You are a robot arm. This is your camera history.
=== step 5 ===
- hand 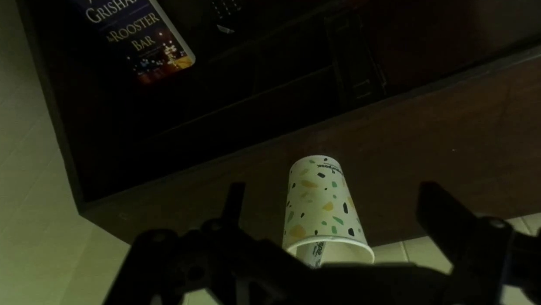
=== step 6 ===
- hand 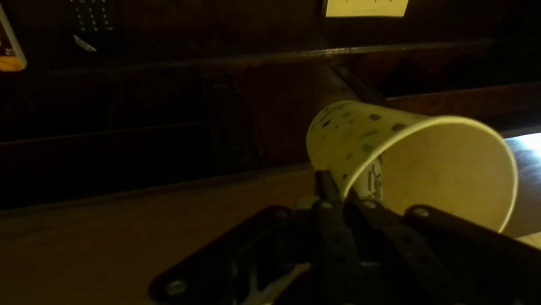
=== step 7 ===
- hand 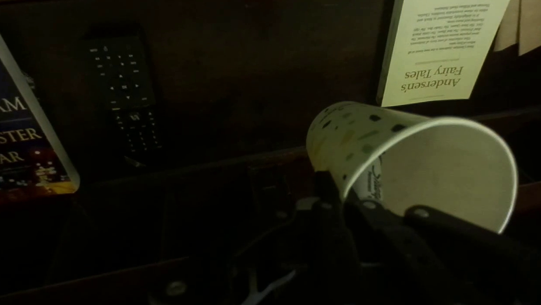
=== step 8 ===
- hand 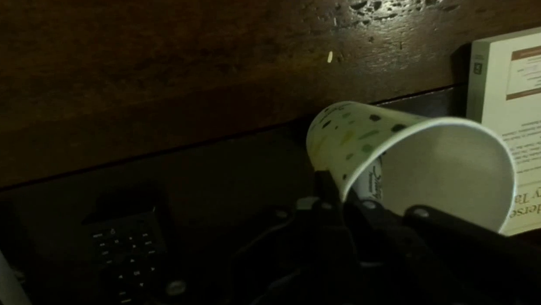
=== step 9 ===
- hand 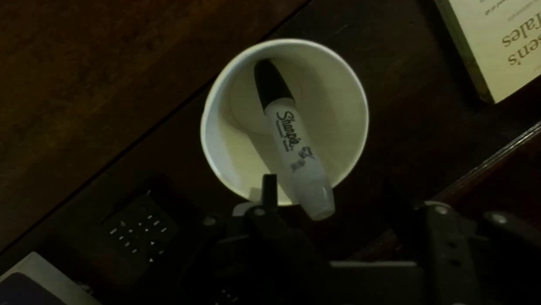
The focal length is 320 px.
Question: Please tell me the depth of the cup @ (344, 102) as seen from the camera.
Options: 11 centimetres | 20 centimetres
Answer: 20 centimetres

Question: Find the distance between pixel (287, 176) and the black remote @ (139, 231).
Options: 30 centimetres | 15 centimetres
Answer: 15 centimetres

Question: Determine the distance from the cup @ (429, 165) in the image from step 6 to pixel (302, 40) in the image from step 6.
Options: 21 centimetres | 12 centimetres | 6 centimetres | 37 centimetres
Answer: 37 centimetres

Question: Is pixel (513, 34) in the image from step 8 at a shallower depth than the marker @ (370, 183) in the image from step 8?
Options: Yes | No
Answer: No

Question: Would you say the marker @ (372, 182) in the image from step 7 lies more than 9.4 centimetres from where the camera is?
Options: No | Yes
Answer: Yes

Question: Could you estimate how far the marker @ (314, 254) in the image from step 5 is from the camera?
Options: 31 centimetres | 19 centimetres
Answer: 31 centimetres

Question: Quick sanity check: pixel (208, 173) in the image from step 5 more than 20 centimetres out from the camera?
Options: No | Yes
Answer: Yes

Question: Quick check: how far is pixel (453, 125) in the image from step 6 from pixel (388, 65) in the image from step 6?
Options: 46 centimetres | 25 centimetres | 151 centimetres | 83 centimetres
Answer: 46 centimetres

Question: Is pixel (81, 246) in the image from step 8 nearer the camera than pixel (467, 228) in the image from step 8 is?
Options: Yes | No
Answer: No

